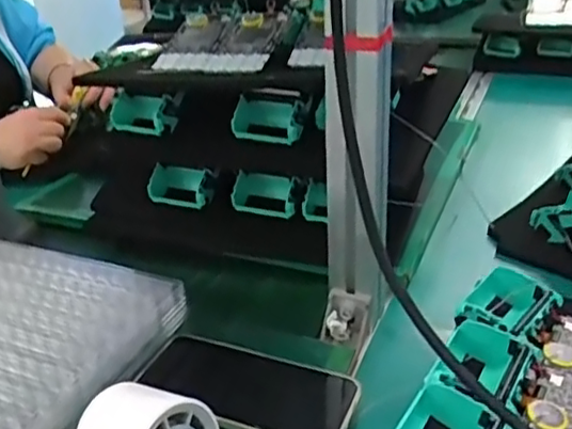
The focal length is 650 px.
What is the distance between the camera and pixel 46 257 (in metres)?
0.627

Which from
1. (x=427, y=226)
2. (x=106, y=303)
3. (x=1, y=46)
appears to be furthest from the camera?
(x=1, y=46)

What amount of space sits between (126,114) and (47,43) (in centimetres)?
60.5

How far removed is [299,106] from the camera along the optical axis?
2.132 feet

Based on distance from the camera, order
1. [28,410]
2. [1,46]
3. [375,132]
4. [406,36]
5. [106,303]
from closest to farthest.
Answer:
[28,410] → [375,132] → [106,303] → [1,46] → [406,36]

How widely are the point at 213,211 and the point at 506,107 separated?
0.623m

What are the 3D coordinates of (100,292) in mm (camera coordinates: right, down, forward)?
(-167, 71, 579)

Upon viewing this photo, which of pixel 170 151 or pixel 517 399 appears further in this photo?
pixel 170 151

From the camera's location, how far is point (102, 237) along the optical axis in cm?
75.3

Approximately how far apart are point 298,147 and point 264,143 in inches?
1.47

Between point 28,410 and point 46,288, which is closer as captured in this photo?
point 28,410

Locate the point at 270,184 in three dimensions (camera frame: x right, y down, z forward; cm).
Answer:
(-1.7, -3.3, 70.1)

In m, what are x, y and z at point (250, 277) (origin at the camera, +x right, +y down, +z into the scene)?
(-0.037, 0.066, 0.672)

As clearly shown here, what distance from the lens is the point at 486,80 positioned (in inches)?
44.93

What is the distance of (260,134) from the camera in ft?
2.162

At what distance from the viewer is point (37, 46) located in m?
1.212

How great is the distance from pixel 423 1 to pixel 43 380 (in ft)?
4.765

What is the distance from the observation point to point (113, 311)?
1.822ft

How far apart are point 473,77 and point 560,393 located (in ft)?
2.852

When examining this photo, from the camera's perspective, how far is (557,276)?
623 mm

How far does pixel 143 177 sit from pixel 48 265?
0.165m

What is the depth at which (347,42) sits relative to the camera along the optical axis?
47.9 cm

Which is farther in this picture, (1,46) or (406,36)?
(406,36)
